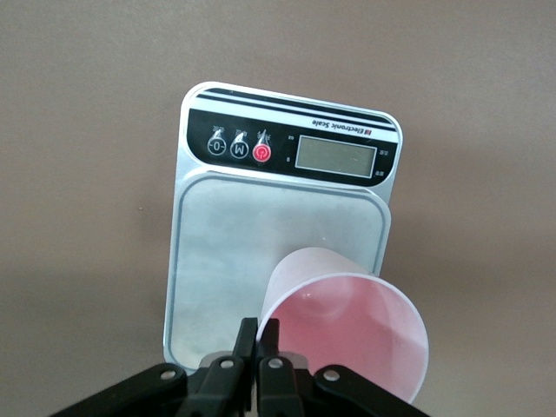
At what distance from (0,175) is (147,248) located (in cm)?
10.4

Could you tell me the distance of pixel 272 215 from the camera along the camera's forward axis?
219 millimetres

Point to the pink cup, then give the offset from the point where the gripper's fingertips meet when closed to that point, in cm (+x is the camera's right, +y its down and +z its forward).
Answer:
(347,335), offset (5.1, 1.2, 3.8)

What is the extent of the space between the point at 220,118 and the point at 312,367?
158 mm

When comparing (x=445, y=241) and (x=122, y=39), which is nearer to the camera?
(x=122, y=39)

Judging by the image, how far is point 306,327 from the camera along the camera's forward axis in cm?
21.6

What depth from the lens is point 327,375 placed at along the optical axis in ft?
0.357

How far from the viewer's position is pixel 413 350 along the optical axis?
154 mm

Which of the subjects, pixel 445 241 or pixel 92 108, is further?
pixel 445 241

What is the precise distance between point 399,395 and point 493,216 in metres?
0.191

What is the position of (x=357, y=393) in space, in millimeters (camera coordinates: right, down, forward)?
(23, 54, 100)

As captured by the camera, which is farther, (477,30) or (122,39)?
(477,30)

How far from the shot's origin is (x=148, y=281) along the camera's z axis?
25.2 centimetres

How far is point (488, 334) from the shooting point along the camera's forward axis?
305 mm

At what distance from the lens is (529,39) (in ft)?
0.790

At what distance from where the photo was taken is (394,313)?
0.167m

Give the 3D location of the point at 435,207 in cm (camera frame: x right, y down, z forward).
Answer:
(12.3, -0.4, 26.6)

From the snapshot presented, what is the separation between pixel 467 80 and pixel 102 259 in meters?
0.296
